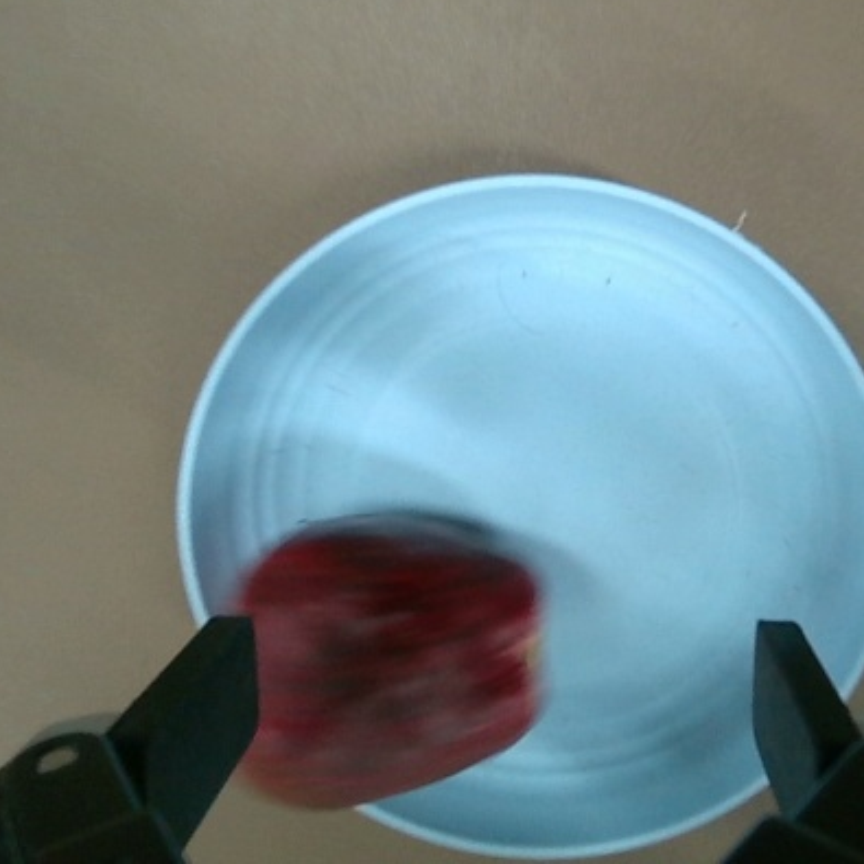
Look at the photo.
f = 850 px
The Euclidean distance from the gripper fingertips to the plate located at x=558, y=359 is four inches.
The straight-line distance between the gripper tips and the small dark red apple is two inches.
